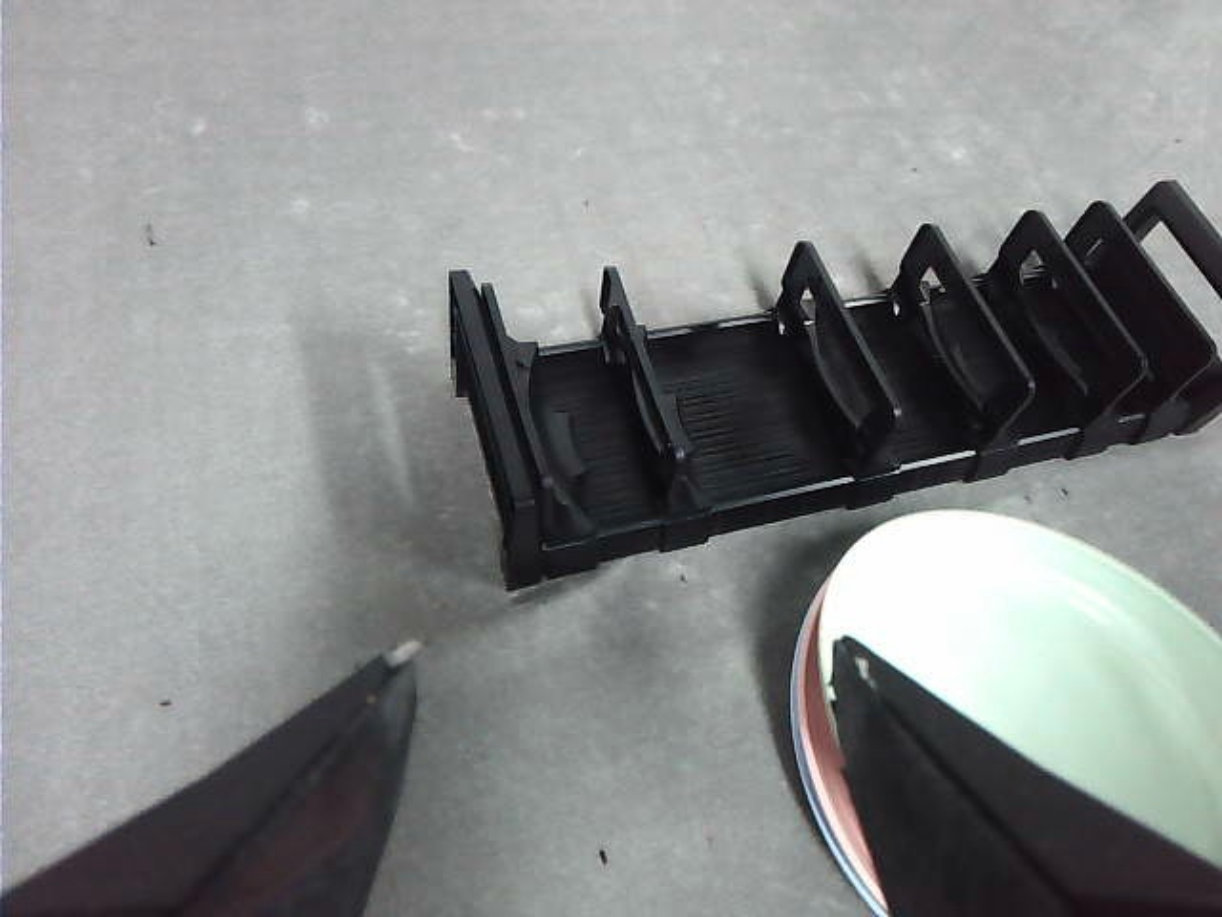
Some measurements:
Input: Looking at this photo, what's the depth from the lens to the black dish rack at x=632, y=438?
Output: Around 17 inches.
